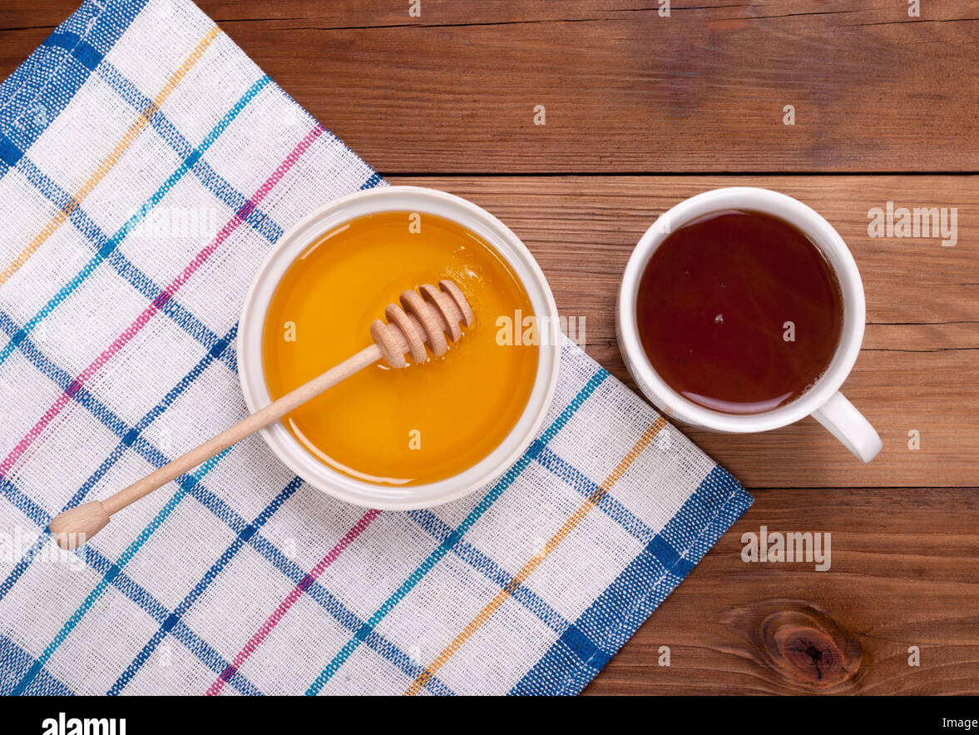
Q1. How far does the honey dipper handle at (101, 514) extend at its longest?
A1. Taking its longest dimension, the honey dipper handle at (101, 514) measures about 124 millimetres.

Q2. depth of the honey dipper handle at (101, 514)
A2. The camera sees the honey dipper handle at (101, 514) at a depth of 322 millimetres.

Q3. Estimate the physical length of the wooden honey dipper from the picture.
A3. From one end to the other, the wooden honey dipper is roughly 157 millimetres.

